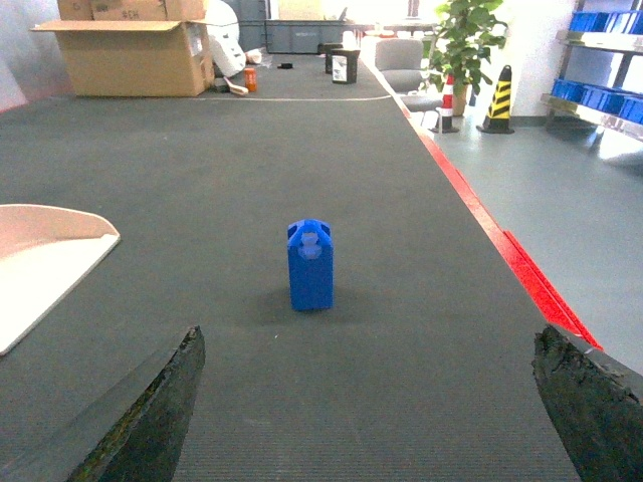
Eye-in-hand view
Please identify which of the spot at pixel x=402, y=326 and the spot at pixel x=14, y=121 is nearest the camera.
the spot at pixel x=402, y=326

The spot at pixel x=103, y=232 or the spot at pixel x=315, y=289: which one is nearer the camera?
the spot at pixel x=315, y=289

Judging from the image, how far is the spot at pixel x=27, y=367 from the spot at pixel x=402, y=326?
approx. 357 mm

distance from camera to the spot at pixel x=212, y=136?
approx. 1036 mm

